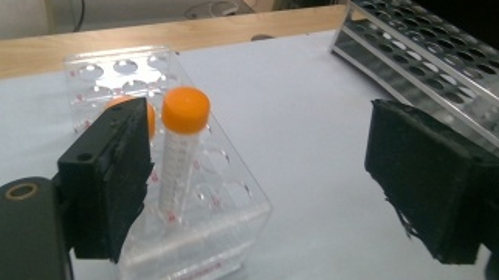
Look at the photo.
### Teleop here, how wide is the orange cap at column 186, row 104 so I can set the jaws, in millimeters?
20

